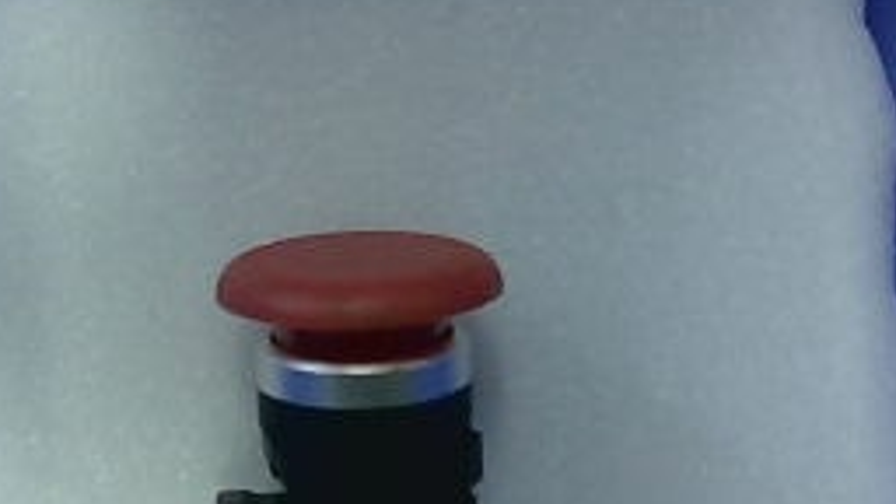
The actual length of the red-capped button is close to 0.036 metres.
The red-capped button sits 0.205 metres from the camera.
